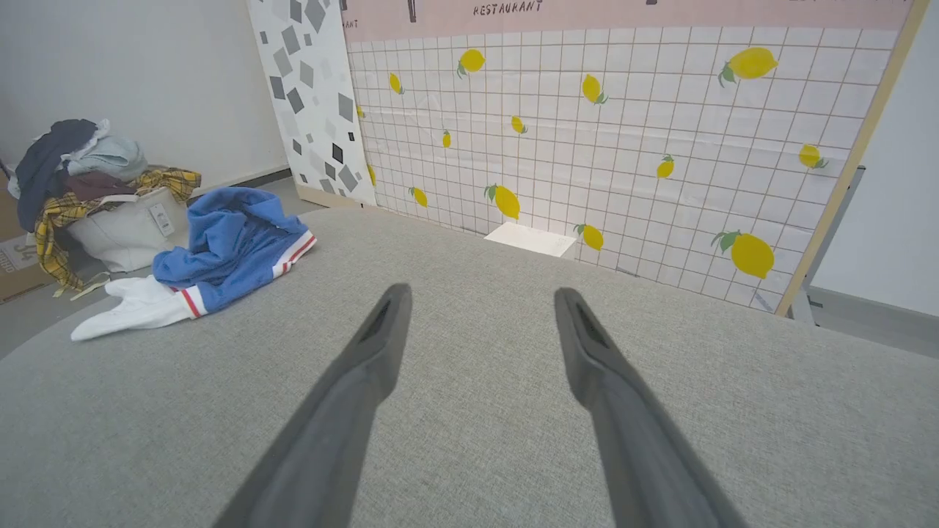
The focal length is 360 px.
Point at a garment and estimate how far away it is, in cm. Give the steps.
Pixel: (249, 240)
Endpoints: (182, 293), (279, 199)
Size in the image = sqrt((279 - 182)^2 + (293 - 199)^2) = 135 px
Physical size ≈ 14.5 cm
Depth = focal length * physical size / size in the image = 360 * 14.5 / 135 = 38.7 cm
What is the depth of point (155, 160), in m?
1.551
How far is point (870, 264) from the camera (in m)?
0.785
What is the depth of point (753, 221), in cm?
72.4
